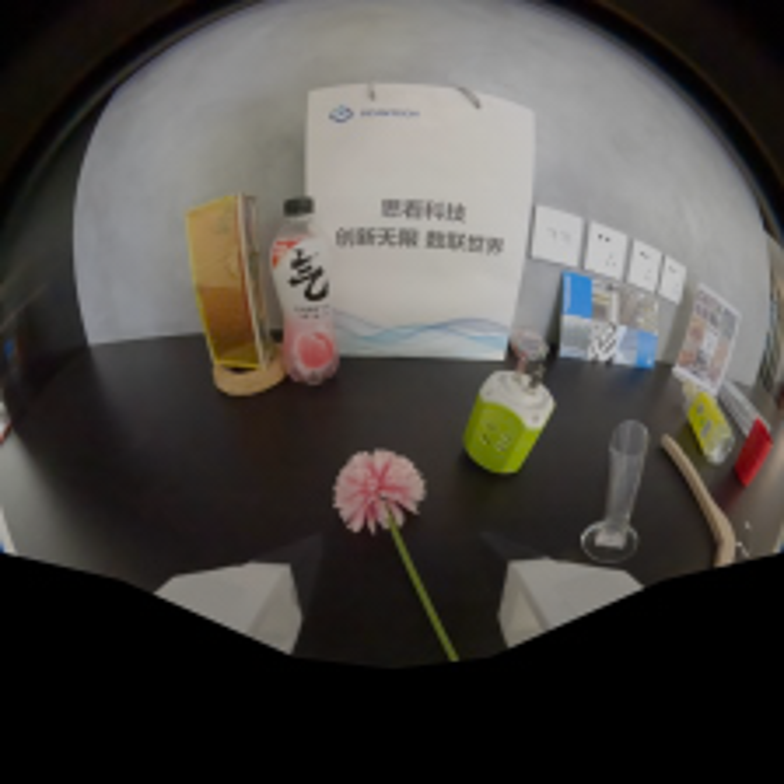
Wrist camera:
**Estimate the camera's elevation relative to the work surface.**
Around 19.3 centimeters.

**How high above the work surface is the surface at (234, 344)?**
Around 5.4 centimeters.

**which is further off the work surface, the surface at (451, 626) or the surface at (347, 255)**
The surface at (347, 255).

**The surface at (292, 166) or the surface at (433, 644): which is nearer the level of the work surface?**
The surface at (433, 644).

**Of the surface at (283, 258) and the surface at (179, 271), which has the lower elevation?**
The surface at (179, 271).

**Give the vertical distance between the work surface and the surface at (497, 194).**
Around 22.0 centimeters.

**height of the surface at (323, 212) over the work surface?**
Around 18.7 centimeters.

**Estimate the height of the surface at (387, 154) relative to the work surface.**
Around 25.5 centimeters.

